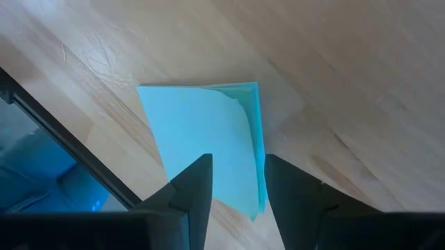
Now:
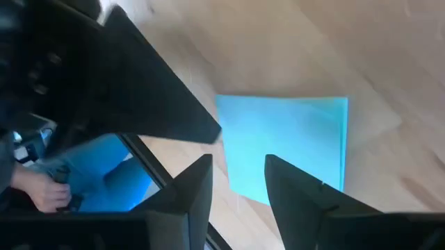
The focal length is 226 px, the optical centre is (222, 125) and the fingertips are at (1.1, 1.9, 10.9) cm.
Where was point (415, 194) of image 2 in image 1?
[324, 170]
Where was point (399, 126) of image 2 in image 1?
[304, 110]
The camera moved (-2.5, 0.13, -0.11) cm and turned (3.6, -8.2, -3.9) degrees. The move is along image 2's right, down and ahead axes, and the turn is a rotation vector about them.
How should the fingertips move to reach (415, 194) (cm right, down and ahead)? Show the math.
In image 1: (324, 170)
Lens distortion: small
Without the rotation = (324, 170) rotated by (-3.6, 8.2, 3.9) degrees = (364, 198)
Shift in x = 364 - 415 = -51 px
Pixels from centre = 364 - 222 = 142 px
Depth = (focal length * move right - pixels from centre * move ahead) / shift = (226 * (-2.5) - 142 * (-0.11)) / (-51) = (-565 - (-15.62)) / (-51) = -549.38 / (-51) = 10.8 cm
Right of the camera ≈ 9.4 cm
Down from the camera ≈ 3.3 cm
Offset = (right, down, depth) - fingertips = (9.4, 3.3, 10.8) - (1.1, 1.9, 10.9) = (8.3, 1.4, -0.1) cm
Between the fingers? no
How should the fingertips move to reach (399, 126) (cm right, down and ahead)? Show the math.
In image 1: (304, 110)
Lens distortion: small
Without the rotation = (304, 110) rotated by (-3.6, 8.2, 3.9) degrees = (343, 131)
Shift in x = 343 - 399 = -56 px
Pixels from centre = 343 - 222 = 121 px
Depth = (focal length * move right - pixels from centre * move ahead) / shift = (226 * (-2.5) - 121 * (-0.11)) / (-56) = (-565 - (-13.31)) / (-56) = -551.69 / (-56) = 9.9 cm
Right of the camera = (x - centre x) * depth / focal length = (399 - 222) * 9.9 / 226 = 7.8 cm
Down from the camera = (y - centre y) * depth / focal length = (126 - 125) * 9.9 / 226 = 0.0 cm
Offset = (right, down, depth) - fingertips = (7.8, 0.0, 9.9) - (1.1, 1.9, 10.9) = (6.7, -1.9, -1.0) cm
Between the fingers? no
